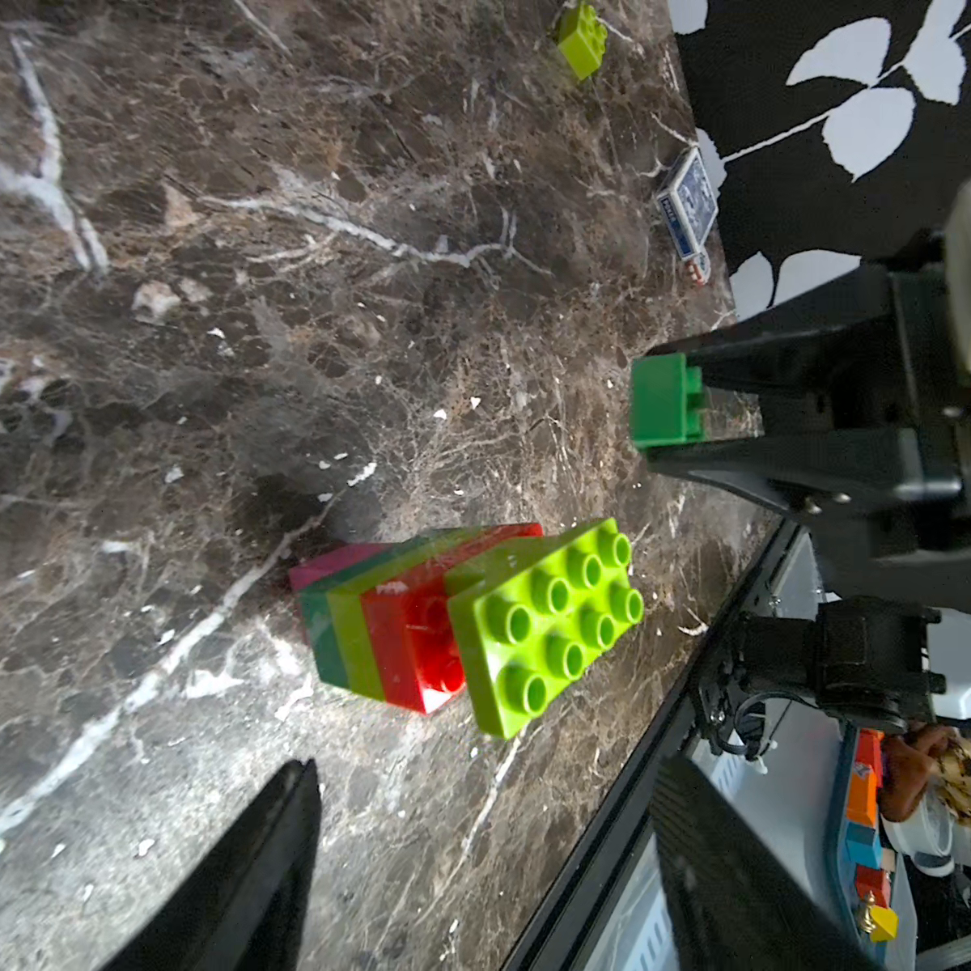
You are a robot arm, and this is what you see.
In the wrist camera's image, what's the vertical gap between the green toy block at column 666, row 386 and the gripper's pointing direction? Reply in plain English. In the end effector frame, the vertical misalignment between the approach axis and the green toy block at column 666, row 386 is 24 millimeters up.
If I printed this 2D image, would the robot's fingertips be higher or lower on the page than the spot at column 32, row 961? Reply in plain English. In the 2D image, the robot's fingertips appear higher than the spot at column 32, row 961.
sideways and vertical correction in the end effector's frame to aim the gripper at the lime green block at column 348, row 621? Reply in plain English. The in-plane displacement from the gripper axis to the lime green block at column 348, row 621 amounts to 38 millimeters left and 23 millimeters down.
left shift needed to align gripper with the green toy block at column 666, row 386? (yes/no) No.
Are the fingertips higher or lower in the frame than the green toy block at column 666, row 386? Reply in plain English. The fingertips are lower in the frame.
